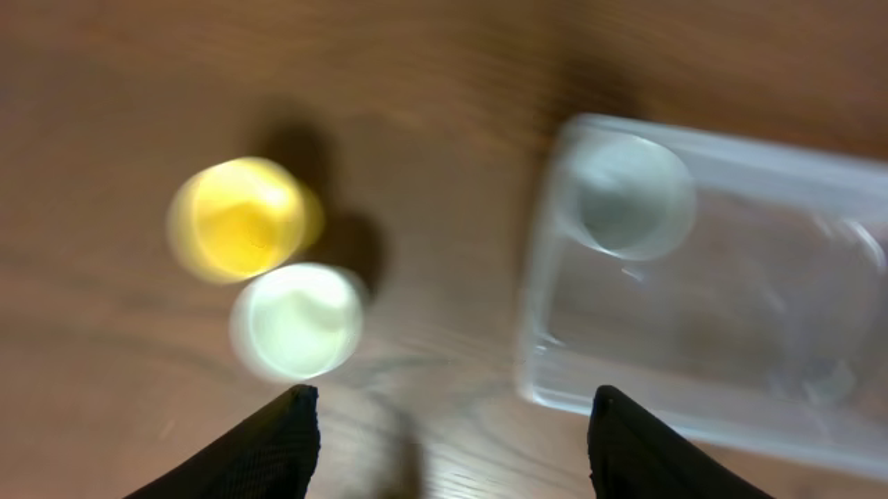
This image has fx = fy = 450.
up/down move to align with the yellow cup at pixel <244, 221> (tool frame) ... 6 centimeters down
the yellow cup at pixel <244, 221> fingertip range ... 29 centimeters
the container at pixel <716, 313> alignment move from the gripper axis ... 23 centimeters right, 14 centimeters down
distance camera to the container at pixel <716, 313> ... 38 centimeters
